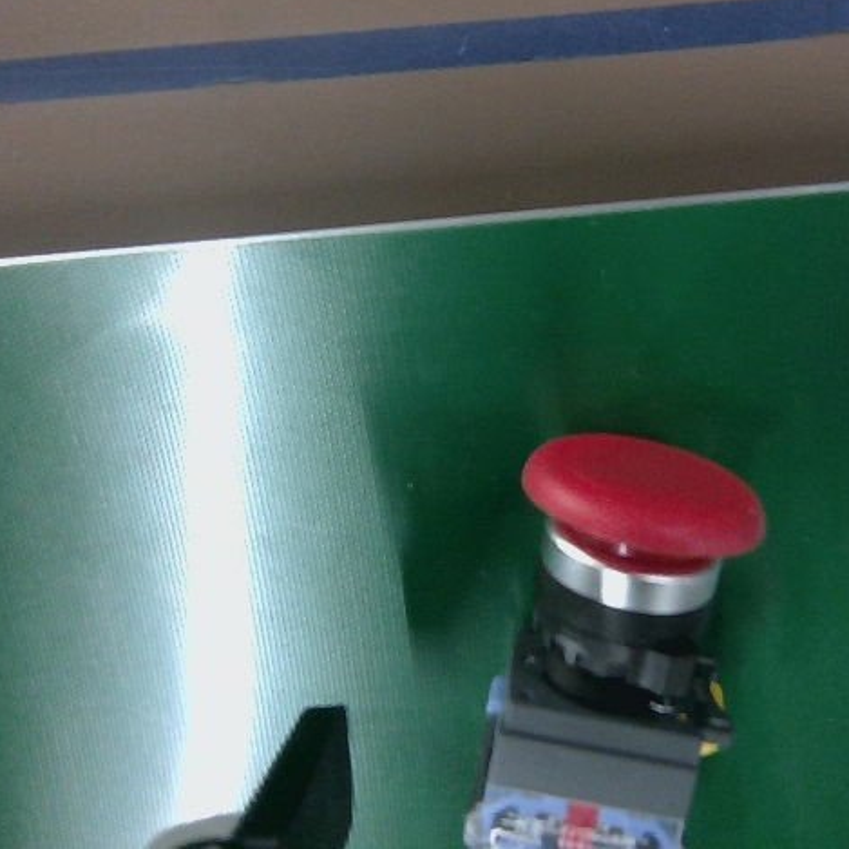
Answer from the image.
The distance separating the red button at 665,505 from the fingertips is 5.0 centimetres.
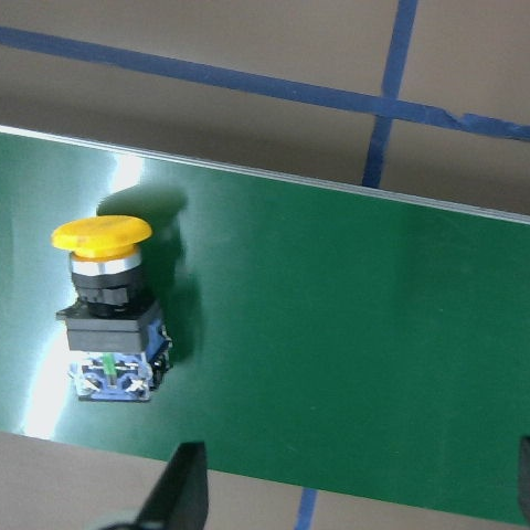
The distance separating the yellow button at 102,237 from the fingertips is 12.8 centimetres.
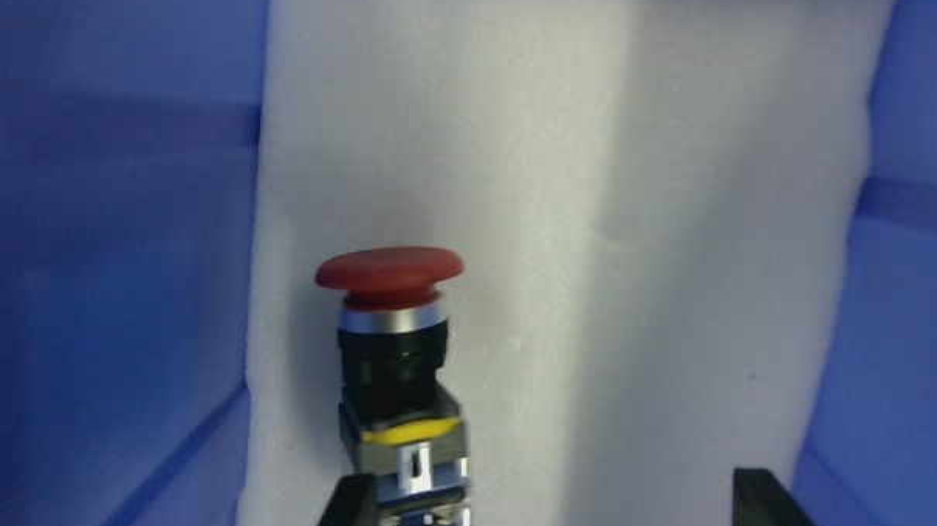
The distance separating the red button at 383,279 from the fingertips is 6.7 centimetres.
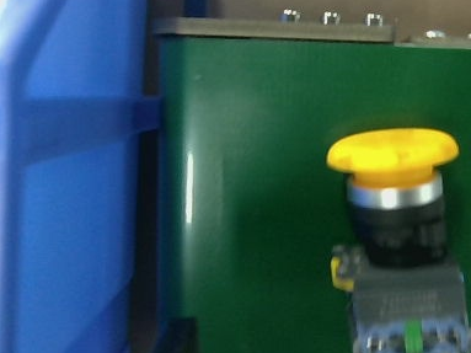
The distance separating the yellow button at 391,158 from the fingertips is 5.2 centimetres.
